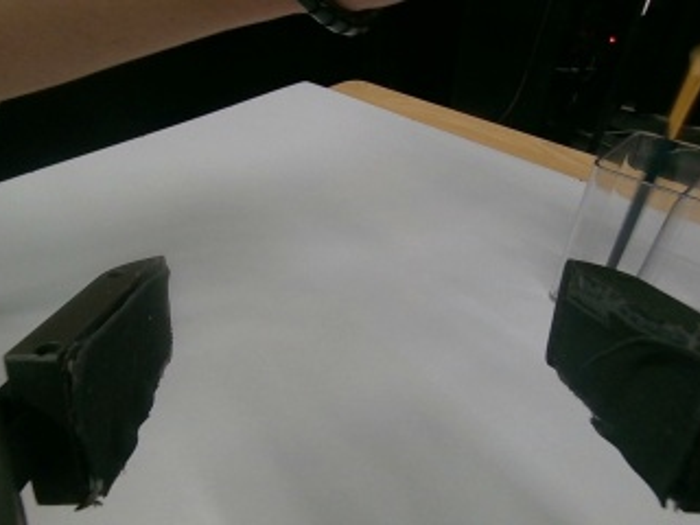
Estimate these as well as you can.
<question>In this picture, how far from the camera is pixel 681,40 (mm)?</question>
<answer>1688</answer>
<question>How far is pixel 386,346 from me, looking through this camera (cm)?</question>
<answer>29.8</answer>
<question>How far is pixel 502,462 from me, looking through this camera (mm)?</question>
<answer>242</answer>
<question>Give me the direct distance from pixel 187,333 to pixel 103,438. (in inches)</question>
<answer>9.8</answer>
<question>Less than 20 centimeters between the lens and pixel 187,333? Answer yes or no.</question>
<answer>No.</answer>
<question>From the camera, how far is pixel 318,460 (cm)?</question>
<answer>24.1</answer>
